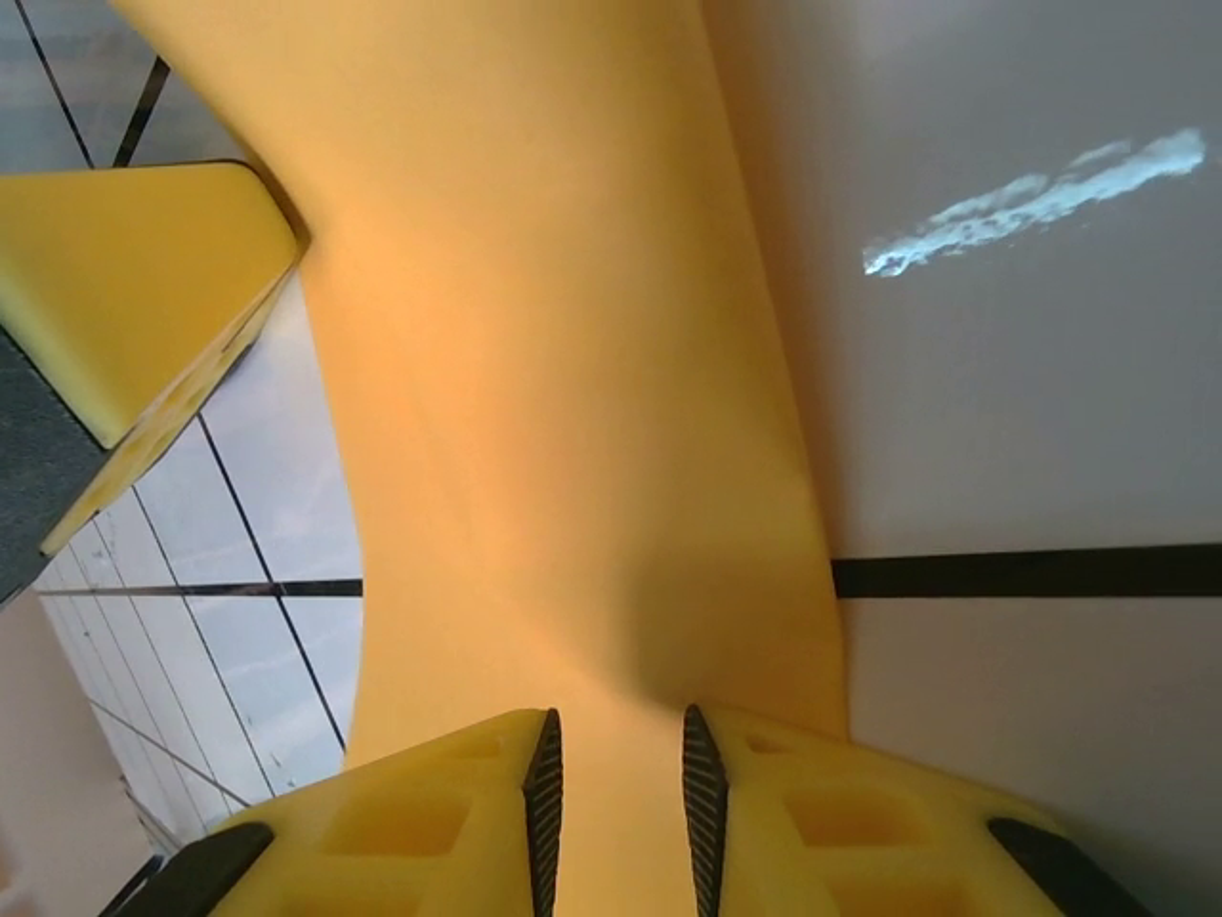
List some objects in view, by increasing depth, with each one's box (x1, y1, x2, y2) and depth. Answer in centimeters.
orange sheet: [118, 0, 844, 917]; 8.7 cm
yellow and gray block: [0, 162, 298, 606]; 9.6 cm

